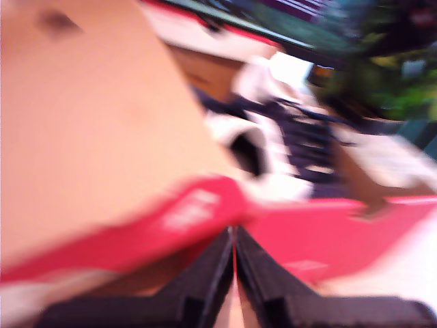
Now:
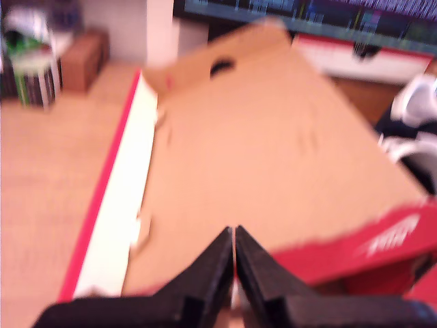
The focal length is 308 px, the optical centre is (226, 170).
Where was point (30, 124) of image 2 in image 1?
out of view
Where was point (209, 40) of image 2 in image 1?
out of view
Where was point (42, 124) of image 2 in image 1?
out of view
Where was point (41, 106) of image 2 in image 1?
out of view
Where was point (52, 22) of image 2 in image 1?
out of view
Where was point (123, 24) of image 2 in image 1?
out of view
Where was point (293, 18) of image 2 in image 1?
out of view
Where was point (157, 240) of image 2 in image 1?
out of view
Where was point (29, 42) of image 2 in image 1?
out of view
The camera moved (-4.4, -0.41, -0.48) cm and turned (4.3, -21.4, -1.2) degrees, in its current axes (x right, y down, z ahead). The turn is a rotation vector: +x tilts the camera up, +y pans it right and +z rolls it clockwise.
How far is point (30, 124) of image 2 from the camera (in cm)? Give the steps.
Same point in image 1: out of view, so can't triangulate
Depth ≈ 36.6 cm
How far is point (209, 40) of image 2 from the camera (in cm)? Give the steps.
Same point in image 1: out of view, so can't triangulate
Depth ≈ 51.0 cm
